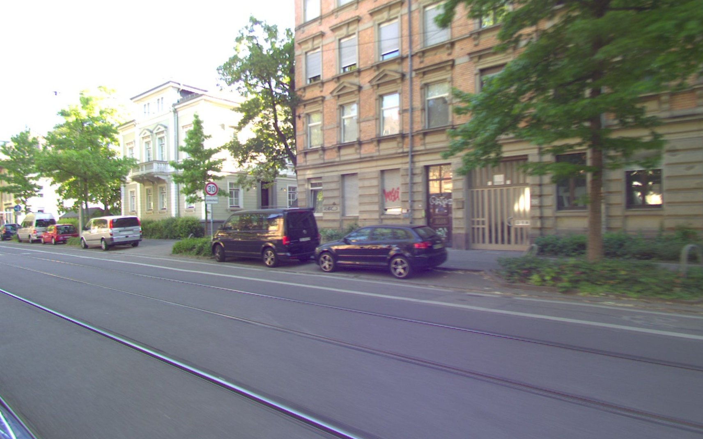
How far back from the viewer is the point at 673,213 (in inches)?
510

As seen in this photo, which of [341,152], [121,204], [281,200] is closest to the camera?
[341,152]

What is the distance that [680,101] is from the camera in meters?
12.8

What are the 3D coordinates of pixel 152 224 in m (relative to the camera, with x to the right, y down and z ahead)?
(-15.27, 0.34, 30.54)

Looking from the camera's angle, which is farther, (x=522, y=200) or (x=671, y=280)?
(x=522, y=200)

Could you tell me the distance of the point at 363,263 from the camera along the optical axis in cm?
1185

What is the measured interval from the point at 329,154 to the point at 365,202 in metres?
3.35

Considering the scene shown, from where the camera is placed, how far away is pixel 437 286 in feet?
33.1

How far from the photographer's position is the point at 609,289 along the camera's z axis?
334 inches

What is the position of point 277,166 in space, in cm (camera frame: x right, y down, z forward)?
(-491, -345, 2700)

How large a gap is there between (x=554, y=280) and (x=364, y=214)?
37.5 ft

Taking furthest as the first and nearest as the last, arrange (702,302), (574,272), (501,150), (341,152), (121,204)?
(121,204) > (341,152) > (501,150) > (574,272) > (702,302)

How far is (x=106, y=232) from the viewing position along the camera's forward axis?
2215 cm

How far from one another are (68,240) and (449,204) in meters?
26.0

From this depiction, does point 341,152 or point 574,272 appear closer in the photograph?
point 574,272

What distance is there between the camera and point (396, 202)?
19048 mm

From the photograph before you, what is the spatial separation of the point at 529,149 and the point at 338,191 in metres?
9.14

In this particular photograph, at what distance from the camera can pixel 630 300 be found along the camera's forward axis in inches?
317

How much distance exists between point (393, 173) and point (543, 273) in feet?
34.0

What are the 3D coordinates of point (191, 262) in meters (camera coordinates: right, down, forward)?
(-6.72, 1.76, 16.86)

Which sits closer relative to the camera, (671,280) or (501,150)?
(671,280)

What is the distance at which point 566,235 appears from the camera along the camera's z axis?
14.7 m

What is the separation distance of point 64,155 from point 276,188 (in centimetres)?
1482
